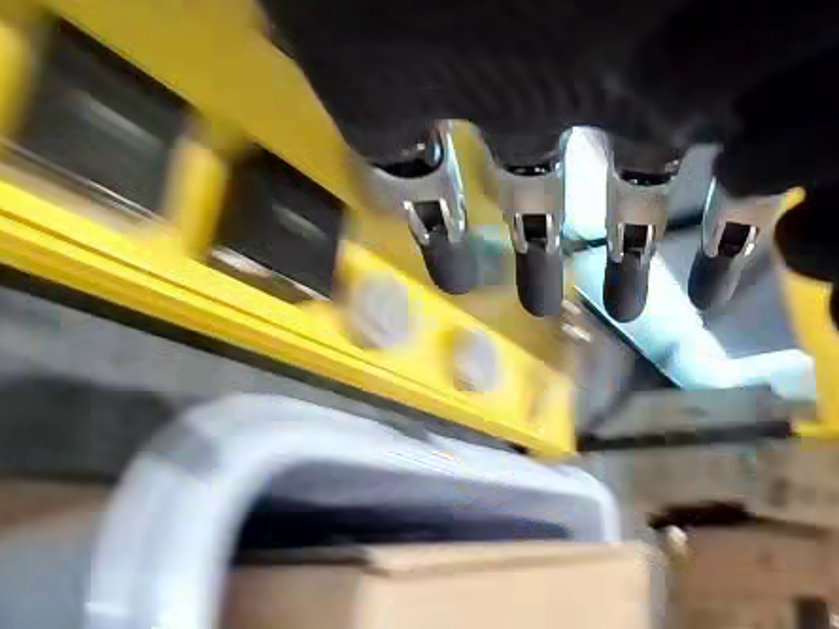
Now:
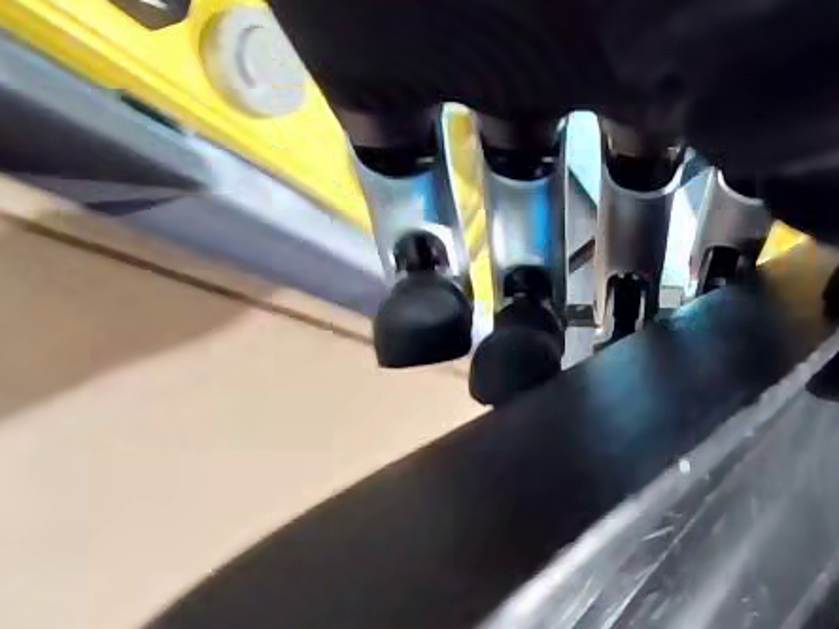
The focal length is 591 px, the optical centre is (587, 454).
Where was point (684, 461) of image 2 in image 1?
moved
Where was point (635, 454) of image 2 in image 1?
moved
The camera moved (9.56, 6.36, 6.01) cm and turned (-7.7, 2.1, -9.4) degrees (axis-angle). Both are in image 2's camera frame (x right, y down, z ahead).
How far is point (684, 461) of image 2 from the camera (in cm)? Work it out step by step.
Match in image 1: it moved, so can't triangulate
Depth ≈ 7.3 cm
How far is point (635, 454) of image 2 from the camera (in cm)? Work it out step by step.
Match in image 1: it moved, so can't triangulate
Depth ≈ 7.7 cm
